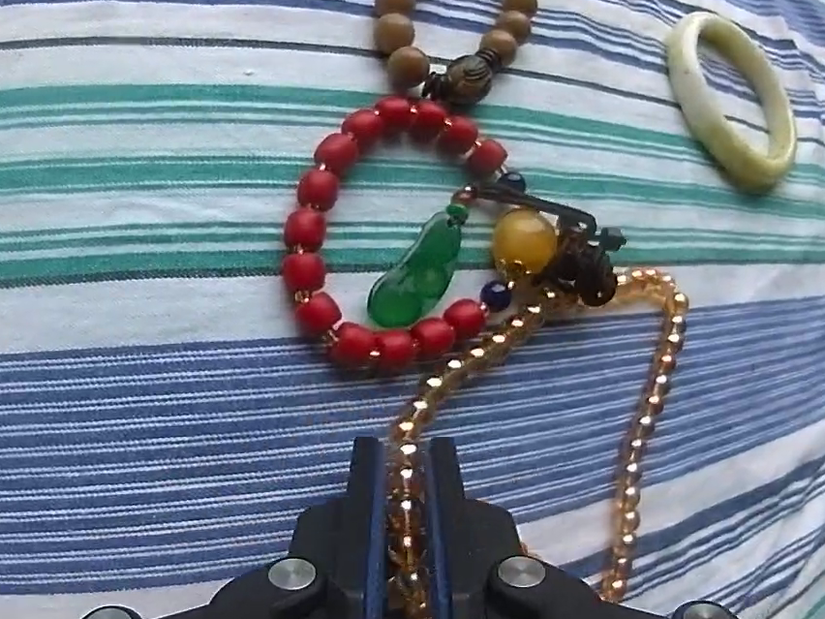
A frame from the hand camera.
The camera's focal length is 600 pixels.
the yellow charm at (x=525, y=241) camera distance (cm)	14.4
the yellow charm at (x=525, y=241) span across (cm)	1.7
